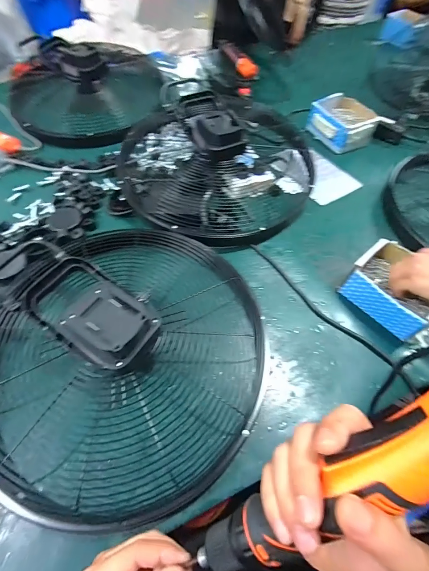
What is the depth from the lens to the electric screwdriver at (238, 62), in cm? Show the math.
Opposite edges: (221, 44), (255, 78)
Physical size across the view: about 16.3 cm
Size in the image = sqrt((255 - 221)^2 + (78 - 44)^2) = 48 px
Focal length: about 280 px
Distance from the camera = focal length * physical size / size in the image = 280 * 16.3 / 48 = 95.1 cm
